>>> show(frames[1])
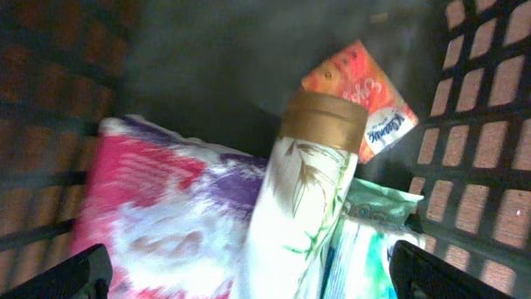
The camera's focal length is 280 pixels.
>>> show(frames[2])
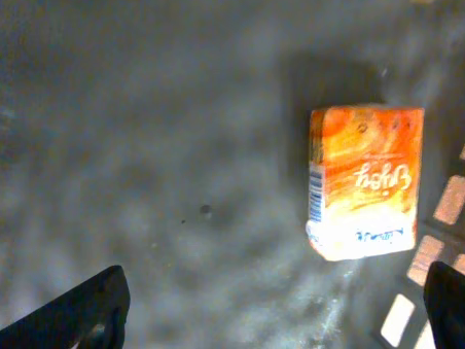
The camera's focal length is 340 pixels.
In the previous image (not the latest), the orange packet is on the right.
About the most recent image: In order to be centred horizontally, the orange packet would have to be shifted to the left.
